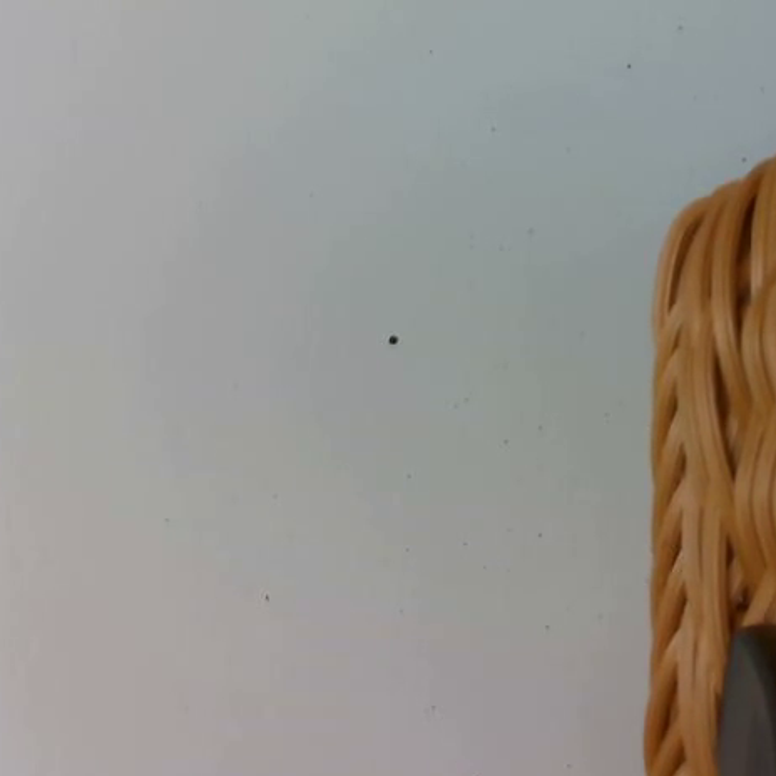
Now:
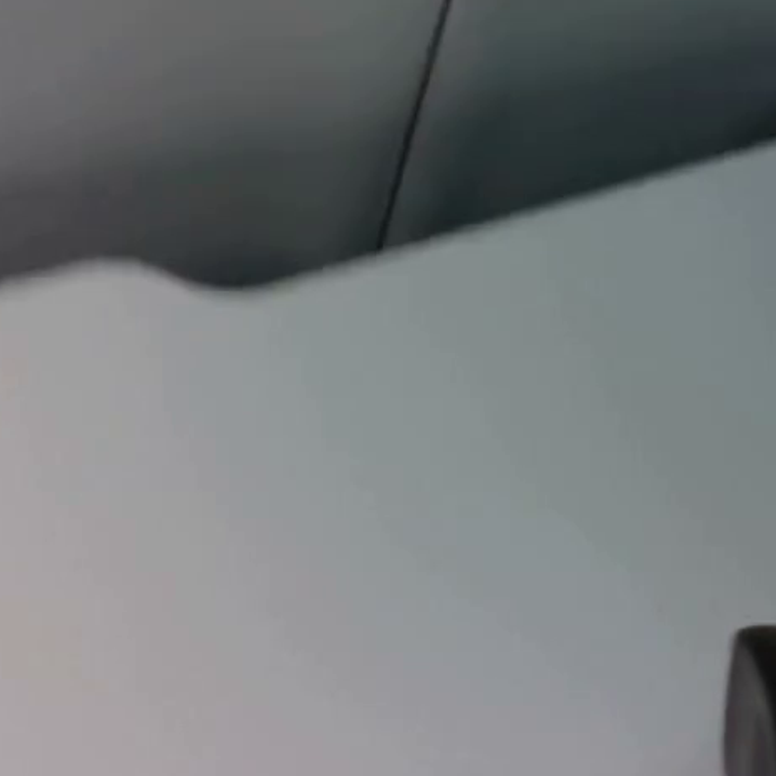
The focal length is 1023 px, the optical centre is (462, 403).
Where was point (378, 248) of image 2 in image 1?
out of view
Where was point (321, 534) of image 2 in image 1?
out of view
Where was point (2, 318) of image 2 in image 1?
out of view
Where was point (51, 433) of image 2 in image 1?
out of view
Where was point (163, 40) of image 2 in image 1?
out of view
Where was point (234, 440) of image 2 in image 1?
out of view
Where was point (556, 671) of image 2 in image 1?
[606, 155]
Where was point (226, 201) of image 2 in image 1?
out of view
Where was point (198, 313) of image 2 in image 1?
out of view
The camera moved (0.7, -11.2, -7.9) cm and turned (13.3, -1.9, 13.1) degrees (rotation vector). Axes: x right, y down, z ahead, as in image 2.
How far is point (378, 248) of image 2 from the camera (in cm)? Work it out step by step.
Match in image 1: out of view, so can't triangulate
Depth by eye: about 57.4 cm
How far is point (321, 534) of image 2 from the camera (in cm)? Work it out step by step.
Match in image 1: out of view, so can't triangulate
Depth by eye: about 39.1 cm
